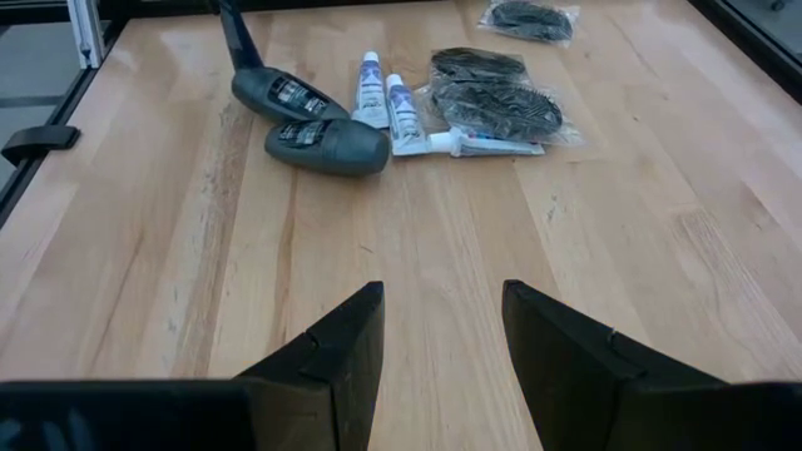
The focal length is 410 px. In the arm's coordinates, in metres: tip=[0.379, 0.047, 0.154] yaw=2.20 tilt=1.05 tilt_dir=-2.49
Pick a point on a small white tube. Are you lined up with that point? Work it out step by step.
Small white tube: at (410, 144)
Spot straight below the gripper: (435, 436)
Error right in the picture ~ -0.011 m
Error up in the picture ~ 0.227 m
Picture right, in the arm's axes = (cos(yaw), sin(yaw)) = (cos(2.20), sin(2.20)) = (-0.589, 0.808)
Picture up, in the arm's axes = (-sin(yaw), cos(yaw)) = (-0.808, -0.589)
Move = error right * picture right + error up * picture up = -0.011 * (-0.589, 0.808) + 0.227 * (-0.808, -0.589) = (-0.177, -0.143) m
New position = tip + move = (0.379, 0.047) + (-0.177, -0.143) = (0.202, -0.096) m
Distance to move = sqrt((-0.177)**2 + (-0.143)**2) = 0.228 m
Lined up (within 0.02 m)? 0.228 >= 0.02, so no
